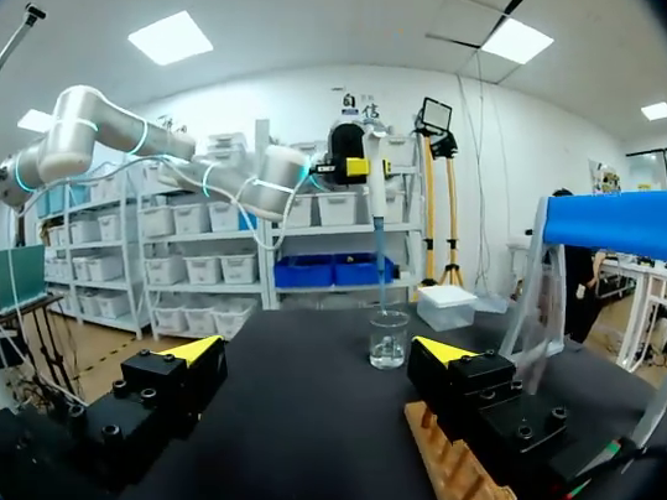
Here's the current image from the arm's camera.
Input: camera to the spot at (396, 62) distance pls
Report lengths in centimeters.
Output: approximately 211.5 cm
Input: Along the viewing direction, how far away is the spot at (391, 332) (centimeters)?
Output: approximately 37.1 cm
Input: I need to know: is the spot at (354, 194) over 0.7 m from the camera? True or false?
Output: true
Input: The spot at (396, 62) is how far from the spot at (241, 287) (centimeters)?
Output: approximately 259.9 cm
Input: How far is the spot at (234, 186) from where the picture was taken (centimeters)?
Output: approximately 57.4 cm
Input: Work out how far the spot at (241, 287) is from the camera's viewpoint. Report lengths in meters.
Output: approximately 1.886 m
